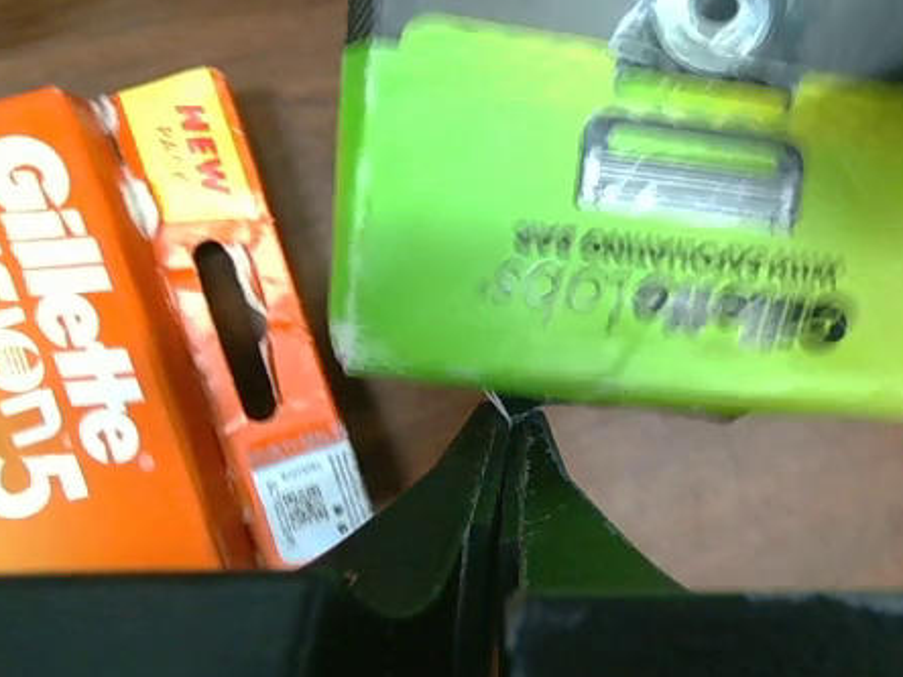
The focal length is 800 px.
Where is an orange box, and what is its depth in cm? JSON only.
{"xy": [198, 200], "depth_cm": 14.7}
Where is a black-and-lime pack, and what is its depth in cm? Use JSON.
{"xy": [639, 179], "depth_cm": 10.8}
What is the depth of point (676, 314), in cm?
11.1
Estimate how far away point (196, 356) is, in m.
0.145
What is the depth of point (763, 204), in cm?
10.9
